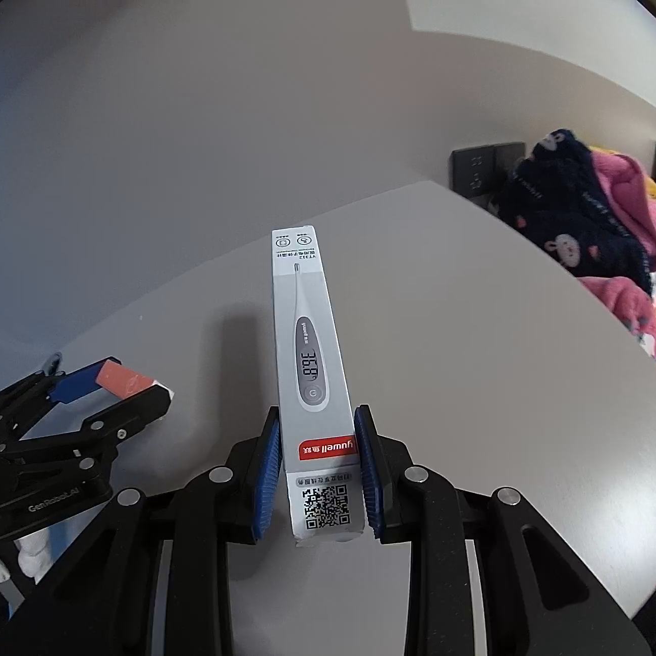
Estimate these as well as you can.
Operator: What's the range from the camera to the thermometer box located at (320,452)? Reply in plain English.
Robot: The thermometer box located at (320,452) appears at a camera distance of 10.2 cm.
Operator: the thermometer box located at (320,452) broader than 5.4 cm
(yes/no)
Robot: No.
